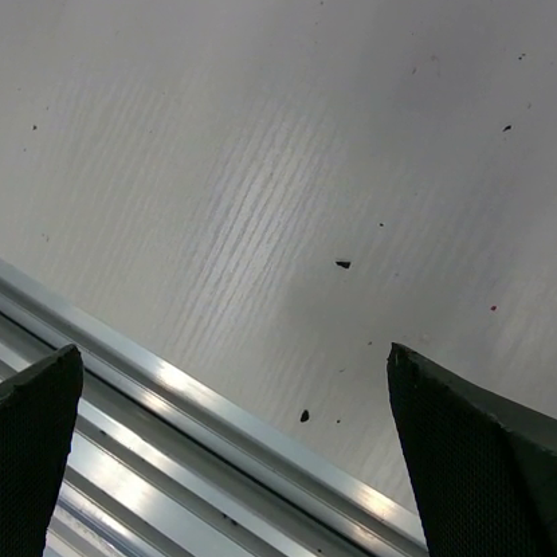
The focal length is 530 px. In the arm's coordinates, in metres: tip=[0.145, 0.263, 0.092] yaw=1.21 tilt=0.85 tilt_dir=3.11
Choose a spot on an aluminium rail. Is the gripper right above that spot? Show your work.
Aluminium rail: at (148, 418)
Where the gripper would land: (298, 319)
Offset right in the image ≈ -0.076 m
Offset up in the image ≈ -0.052 m
Image right, in the arm's axes = (cos(yaw), sin(yaw)) = (cos(1.21), sin(1.21)) = (0.353, 0.936)
Image up, in the arm's axes = (-sin(yaw), cos(yaw)) = (-0.936, 0.353)
Move = offset right · image right + offset up · image up = -0.076 · (0.353, 0.936) + (-0.052) · (-0.936, 0.353) = (0.022, -0.089) m
Target = tip + move = (0.145, 0.263) + (0.022, -0.089) = (0.167, 0.174) m
Distance to move = √(0.022² + (-0.089)²) = 0.092 m
Lined up (within 0.02 m)? 0.092 ≥ 0.02, so no
